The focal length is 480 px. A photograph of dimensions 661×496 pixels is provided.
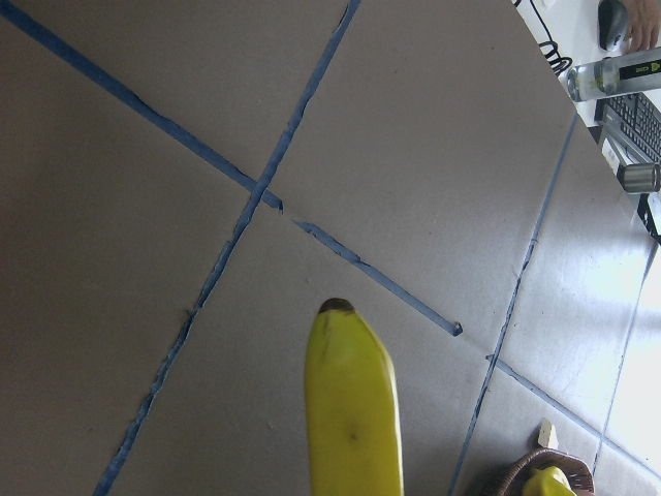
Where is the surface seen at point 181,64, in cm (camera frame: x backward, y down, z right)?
(-33.8, -13.1, -10.5)

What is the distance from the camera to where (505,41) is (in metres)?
0.588

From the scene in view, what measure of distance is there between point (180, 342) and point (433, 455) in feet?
1.102

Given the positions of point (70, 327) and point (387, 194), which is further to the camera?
point (387, 194)

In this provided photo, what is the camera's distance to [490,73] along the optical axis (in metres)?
0.571

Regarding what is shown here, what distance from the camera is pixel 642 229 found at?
91.1cm

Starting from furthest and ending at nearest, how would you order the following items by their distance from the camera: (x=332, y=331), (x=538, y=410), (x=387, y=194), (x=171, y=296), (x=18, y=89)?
(x=538, y=410) > (x=387, y=194) > (x=171, y=296) > (x=18, y=89) > (x=332, y=331)

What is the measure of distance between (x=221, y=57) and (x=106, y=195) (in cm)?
13.4

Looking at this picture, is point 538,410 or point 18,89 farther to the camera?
point 538,410

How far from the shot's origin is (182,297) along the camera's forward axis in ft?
1.138

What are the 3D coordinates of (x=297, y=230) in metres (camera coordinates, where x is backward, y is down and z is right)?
(-0.408, -0.017, -0.028)

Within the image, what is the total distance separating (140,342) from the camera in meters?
0.330

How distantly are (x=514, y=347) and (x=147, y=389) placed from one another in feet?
1.576

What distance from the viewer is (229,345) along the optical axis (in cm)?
37.3

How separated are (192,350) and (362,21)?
1.068 feet

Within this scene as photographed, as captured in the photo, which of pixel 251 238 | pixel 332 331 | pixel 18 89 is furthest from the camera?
pixel 251 238

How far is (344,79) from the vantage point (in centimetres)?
43.2

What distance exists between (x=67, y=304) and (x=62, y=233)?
0.045 m

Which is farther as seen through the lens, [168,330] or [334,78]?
[334,78]

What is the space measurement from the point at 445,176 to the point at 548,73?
270 mm

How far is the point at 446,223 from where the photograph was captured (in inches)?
21.00

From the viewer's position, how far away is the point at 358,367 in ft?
0.499

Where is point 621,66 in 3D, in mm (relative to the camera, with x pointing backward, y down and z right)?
(-830, -320, 504)
